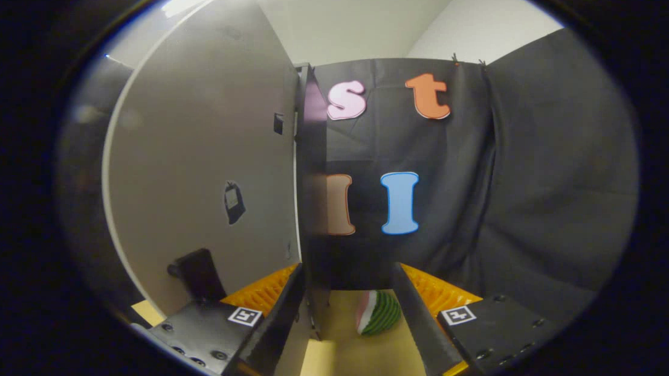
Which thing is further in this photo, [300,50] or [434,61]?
[300,50]

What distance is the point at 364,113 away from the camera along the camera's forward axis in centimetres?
79.9

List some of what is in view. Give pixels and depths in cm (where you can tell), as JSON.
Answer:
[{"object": "tan floor", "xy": [350, 361]}, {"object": "black block", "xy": [196, 273]}, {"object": "shoe cabinet door", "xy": [205, 162]}, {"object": "watermelon-patterned shoe", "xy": [379, 312], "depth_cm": 54.5}]

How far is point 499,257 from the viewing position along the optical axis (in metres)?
0.56

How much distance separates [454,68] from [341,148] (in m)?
0.73

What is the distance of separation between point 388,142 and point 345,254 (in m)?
0.61

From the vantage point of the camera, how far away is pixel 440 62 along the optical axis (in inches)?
26.24

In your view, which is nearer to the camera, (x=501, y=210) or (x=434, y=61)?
(x=501, y=210)

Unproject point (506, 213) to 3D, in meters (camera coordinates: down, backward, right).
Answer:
(0.120, -0.553, 0.669)

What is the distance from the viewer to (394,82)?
0.75 meters

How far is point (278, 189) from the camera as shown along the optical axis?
0.34 meters

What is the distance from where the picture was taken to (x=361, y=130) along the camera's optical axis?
80.8cm

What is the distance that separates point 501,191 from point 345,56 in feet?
6.65

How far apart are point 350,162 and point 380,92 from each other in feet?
1.30

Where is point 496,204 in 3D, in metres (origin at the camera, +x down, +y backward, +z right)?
(0.082, -0.610, 0.658)

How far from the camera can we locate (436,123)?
0.72 metres

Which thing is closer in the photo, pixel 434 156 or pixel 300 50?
pixel 434 156

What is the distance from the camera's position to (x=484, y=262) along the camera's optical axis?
2.088ft
